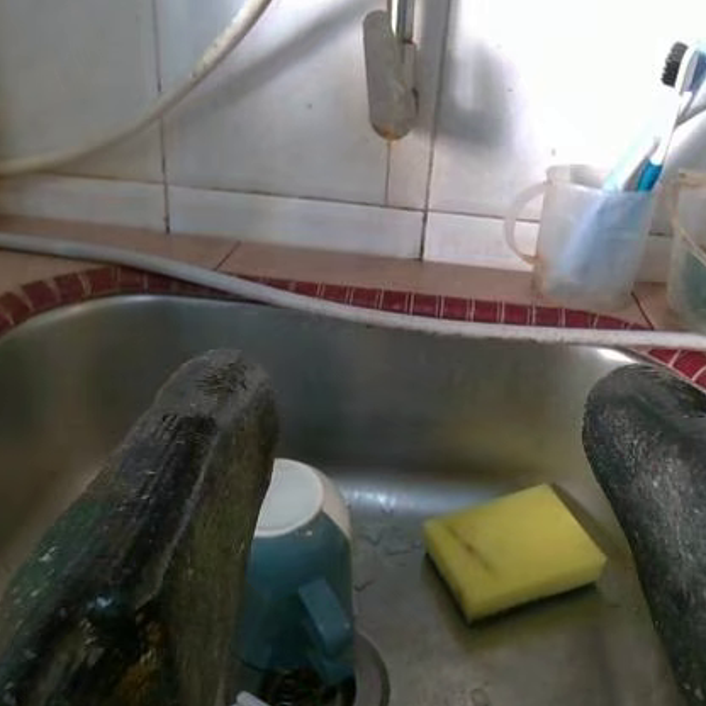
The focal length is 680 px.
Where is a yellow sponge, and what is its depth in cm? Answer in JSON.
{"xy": [515, 550], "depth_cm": 42.5}
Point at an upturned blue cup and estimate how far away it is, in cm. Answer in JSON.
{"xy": [299, 557], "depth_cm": 33.4}
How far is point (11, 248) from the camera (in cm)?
45.8
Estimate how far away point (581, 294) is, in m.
0.435
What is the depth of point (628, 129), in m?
0.453
